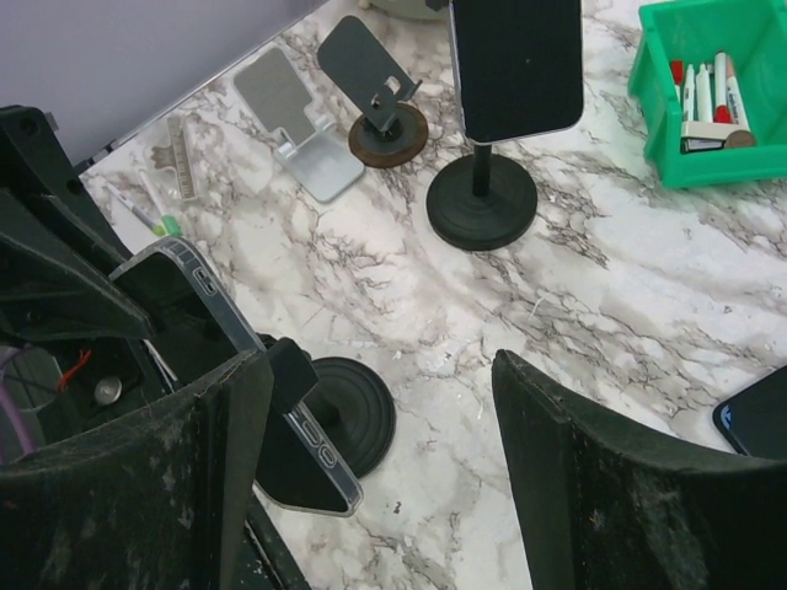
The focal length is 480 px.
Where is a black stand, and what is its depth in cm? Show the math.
Location: (482, 197)
Opposite edges: (444, 239), (519, 165)
Span in the image = sqrt((519 - 444)**2 + (239 - 165)**2) = 105 px
Actual span ~ 11.0 cm
Depth = focal length * actual span / span in the image = 480 * 11.0 / 105 = 50.3 cm
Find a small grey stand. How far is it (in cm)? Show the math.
Location: (272, 89)
Opposite edges: (251, 65), (341, 191)
Span in the image = sqrt((341 - 251)**2 + (191 - 65)**2) = 155 px
Actual span ~ 15.2 cm
Depth = focal length * actual span / span in the image = 480 * 15.2 / 155 = 47.1 cm
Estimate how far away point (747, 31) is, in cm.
47.0
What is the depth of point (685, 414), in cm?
38.6
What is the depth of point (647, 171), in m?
0.482
